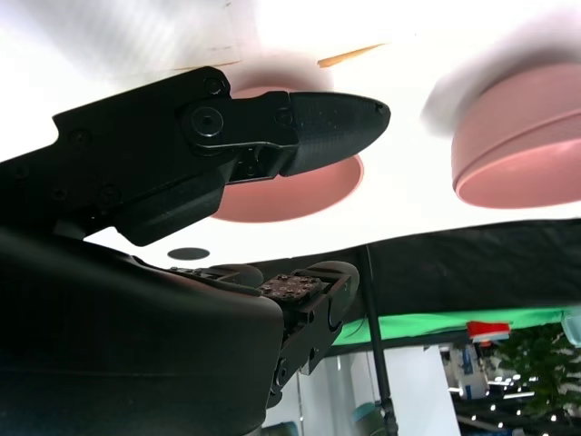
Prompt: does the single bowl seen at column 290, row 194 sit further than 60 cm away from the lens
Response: no

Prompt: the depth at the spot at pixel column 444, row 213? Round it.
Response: 50 cm

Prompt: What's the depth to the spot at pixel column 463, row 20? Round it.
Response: 21 cm

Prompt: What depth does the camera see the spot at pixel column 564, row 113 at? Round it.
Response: 21 cm

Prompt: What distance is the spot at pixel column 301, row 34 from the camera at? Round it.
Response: 20 cm

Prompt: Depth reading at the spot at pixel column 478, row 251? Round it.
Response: 92 cm

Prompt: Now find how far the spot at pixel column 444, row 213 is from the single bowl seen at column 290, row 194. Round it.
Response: 29 cm

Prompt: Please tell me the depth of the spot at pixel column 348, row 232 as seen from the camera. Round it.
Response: 51 cm

